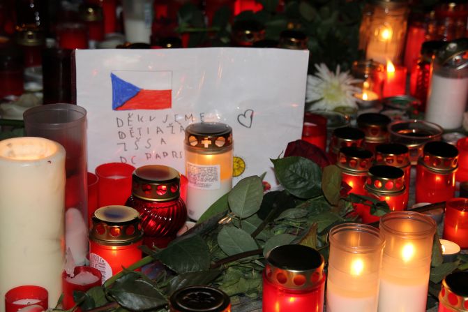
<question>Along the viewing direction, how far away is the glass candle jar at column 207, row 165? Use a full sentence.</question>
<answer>The camera sees the glass candle jar at column 207, row 165 at a depth of 1.40m.</answer>
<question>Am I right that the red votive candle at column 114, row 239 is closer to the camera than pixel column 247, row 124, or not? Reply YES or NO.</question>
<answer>YES</answer>
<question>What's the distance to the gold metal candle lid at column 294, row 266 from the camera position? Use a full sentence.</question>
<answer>In this image, the depth of the gold metal candle lid at column 294, row 266 is roughly 1.13m.</answer>
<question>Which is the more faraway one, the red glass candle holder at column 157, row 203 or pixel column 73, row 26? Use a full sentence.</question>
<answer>As for the red glass candle holder at column 157, row 203 and pixel column 73, row 26, the farther away is pixel column 73, row 26.</answer>
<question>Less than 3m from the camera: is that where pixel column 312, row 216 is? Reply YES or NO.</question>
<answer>YES</answer>
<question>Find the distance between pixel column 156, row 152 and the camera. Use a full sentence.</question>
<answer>The camera depth at pixel column 156, row 152 is 1.51m.</answer>
